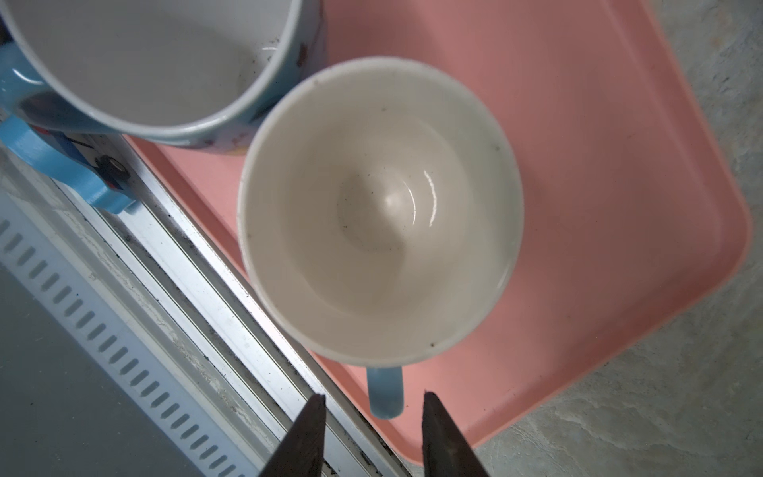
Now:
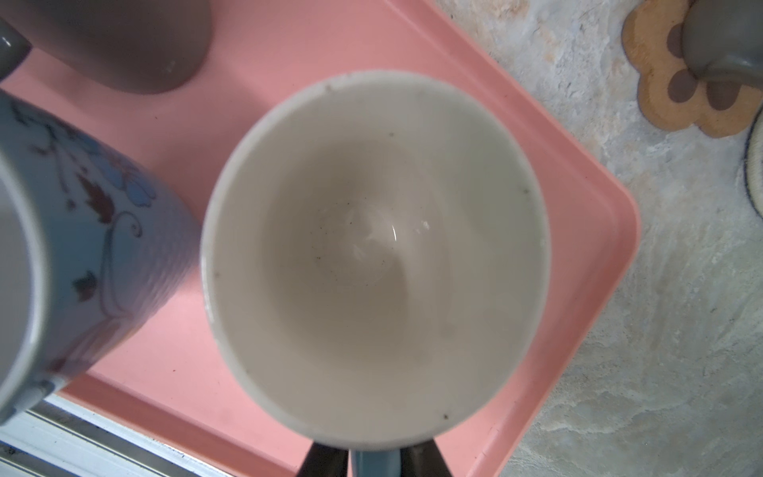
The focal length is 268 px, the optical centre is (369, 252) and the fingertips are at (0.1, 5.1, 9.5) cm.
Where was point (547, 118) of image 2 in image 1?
[691, 106]
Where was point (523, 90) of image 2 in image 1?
[676, 67]
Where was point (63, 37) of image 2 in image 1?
out of view
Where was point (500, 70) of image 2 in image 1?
[659, 36]
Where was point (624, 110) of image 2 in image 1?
out of view
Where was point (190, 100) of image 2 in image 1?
out of view
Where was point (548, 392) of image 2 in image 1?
[572, 383]
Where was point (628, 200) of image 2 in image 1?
[744, 223]
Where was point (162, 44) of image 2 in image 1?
out of view
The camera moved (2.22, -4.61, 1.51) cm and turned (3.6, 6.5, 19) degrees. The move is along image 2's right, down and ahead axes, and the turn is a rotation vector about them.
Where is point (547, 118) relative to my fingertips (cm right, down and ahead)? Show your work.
In image 1: (691, 106)
Lens distortion: small
Corrected for the turn = (691, 106) rotated by (-3.6, -6.5, -19) degrees = (565, 63)
Shift in y = 63 - 118 = -55 px
Pixels from centre = 63 - 252 = -189 px
Depth = (focal length * move down - pixels from centre * move ahead) / shift = (268 * (-4.61) - (-189) * 1.51) / (-55) = (-1235.48 - (-285.39)) / (-55) = -950.09 / (-55) = 17.3 cm
Right of the camera: about 11.5 cm
Down from the camera: about -8.2 cm
From the fingertips = (right, down, depth) - fingertips = (11.5, -8.2, 17.3) - (0.1, 5.1, 9.5) = (11.4, -13.3, 7.8) cm
Would the fingertips close on that exact spot? no
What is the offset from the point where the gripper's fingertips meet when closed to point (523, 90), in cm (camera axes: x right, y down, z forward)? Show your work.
In image 1: (676, 67)
Lens distortion: small
Corrected for the turn = (676, 67) rotated by (-3.6, -6.5, -19) degrees = (542, 35)
Shift in y = 35 - 90 = -55 px
Pixels from centre = 35 - 252 = -217 px
Depth = (focal length * move down - pixels from centre * move ahead) / shift = (268 * (-4.61) - (-217) * 1.51) / (-55) = (-1235.48 - (-327.67)) / (-55) = -907.81 / (-55) = 16.5 cm
Right of the camera: about 9.4 cm
Down from the camera: about -9.3 cm
From the fingertips = (right, down, depth) - fingertips = (9.4, -9.3, 16.5) - (0.1, 5.1, 9.5) = (9.3, -14.4, 7.0) cm
Would the fingertips close on that exact spot? no
